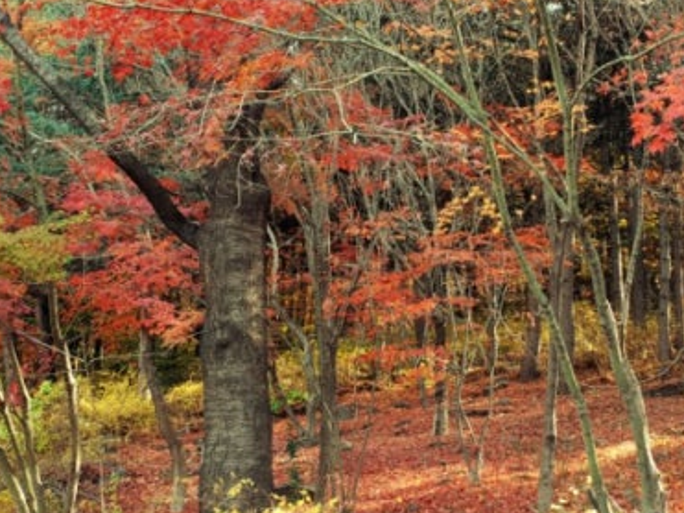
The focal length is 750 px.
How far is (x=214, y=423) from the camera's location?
6696 millimetres

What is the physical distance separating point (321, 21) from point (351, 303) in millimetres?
3002

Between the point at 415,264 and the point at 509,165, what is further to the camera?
the point at 509,165

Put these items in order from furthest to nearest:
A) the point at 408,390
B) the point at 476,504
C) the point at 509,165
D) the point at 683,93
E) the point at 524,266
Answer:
1. the point at 408,390
2. the point at 509,165
3. the point at 476,504
4. the point at 683,93
5. the point at 524,266

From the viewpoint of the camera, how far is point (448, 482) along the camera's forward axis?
33.7 feet

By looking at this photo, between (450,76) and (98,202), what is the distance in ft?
15.2

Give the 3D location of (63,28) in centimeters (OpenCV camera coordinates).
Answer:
(-265, -222, 786)

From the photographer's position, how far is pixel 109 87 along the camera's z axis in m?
14.5

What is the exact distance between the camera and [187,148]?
6.51 m

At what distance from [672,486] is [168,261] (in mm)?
7032

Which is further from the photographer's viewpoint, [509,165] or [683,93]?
[509,165]

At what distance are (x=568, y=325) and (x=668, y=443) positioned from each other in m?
2.40

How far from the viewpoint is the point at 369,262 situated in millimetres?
8486

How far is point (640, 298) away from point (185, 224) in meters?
14.5

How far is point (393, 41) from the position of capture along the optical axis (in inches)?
351

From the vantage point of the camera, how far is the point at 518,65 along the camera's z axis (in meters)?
12.9

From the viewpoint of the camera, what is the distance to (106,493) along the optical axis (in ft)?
42.2

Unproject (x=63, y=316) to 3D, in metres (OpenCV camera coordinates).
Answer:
(-4.69, 1.04, 13.85)

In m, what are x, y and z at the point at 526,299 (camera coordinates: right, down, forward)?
(4.85, 1.14, 19.20)

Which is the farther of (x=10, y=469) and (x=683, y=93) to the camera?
(x=10, y=469)

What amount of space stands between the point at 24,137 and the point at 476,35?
22.8 ft

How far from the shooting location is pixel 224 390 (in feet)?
22.0

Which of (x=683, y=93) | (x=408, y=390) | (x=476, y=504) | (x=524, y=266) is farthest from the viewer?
(x=408, y=390)
